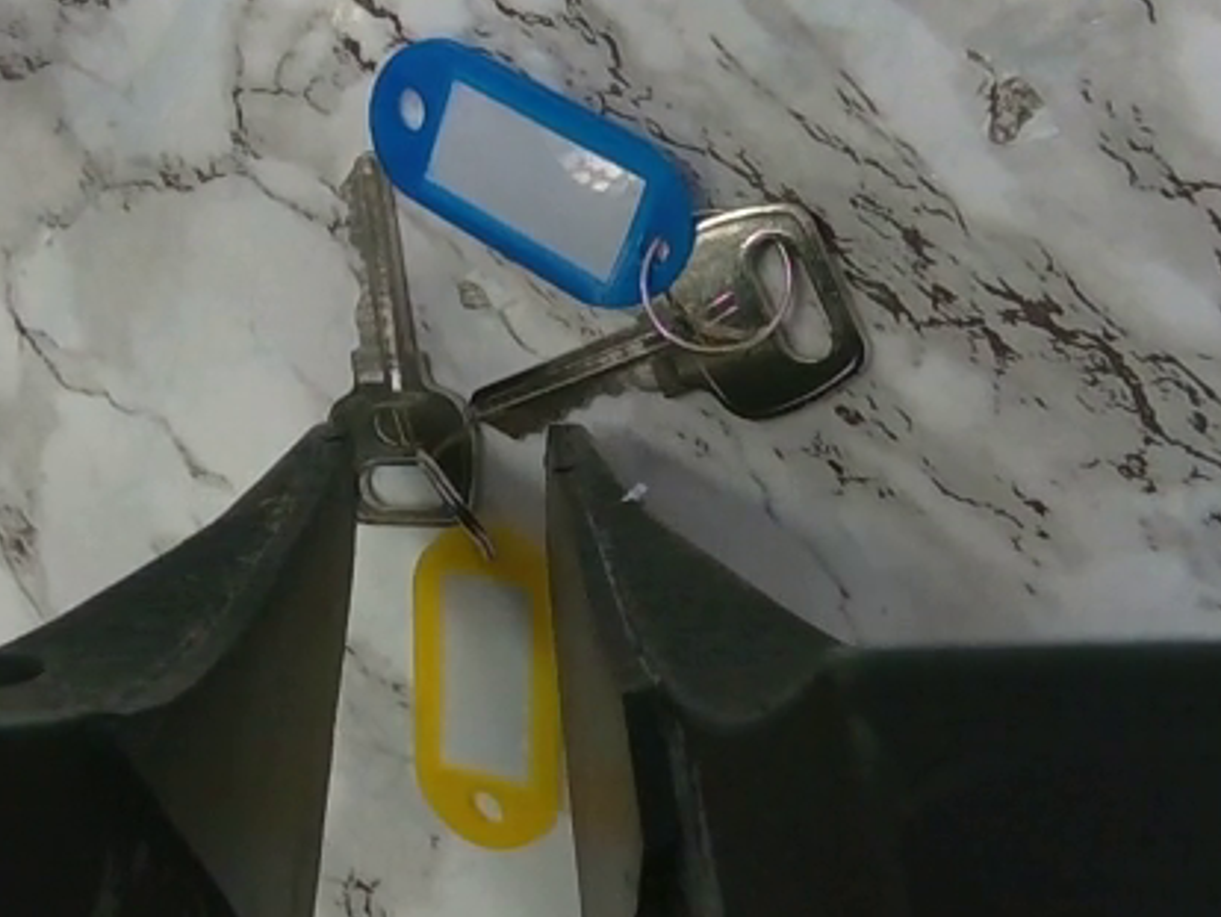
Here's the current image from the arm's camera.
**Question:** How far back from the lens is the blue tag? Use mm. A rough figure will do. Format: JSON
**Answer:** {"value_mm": 143}

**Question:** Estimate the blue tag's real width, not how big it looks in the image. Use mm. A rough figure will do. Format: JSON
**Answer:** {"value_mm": 21}

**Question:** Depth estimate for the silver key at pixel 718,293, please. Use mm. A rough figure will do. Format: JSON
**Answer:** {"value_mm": 140}

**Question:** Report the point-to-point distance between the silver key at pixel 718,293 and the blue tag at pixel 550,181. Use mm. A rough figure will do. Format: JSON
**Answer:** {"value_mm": 25}

